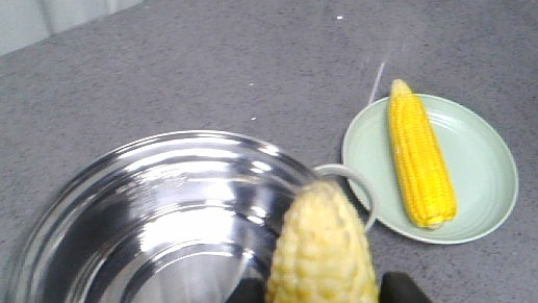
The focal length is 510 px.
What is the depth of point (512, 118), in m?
0.649
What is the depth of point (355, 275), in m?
0.111
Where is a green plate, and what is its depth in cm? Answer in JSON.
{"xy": [480, 160], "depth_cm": 58.9}
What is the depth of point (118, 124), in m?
0.552
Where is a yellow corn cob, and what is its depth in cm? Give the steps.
Pixel: (429, 198)
Edge pixels: (394, 159), (439, 148)
Size in pixels = √((439 - 394)² + (159 - 148)²) = 46 px
Real size ≈ 4.8 cm
Depth = focal length · real size / size in pixels = 510 · 4.8 / 46 = 53.2 cm
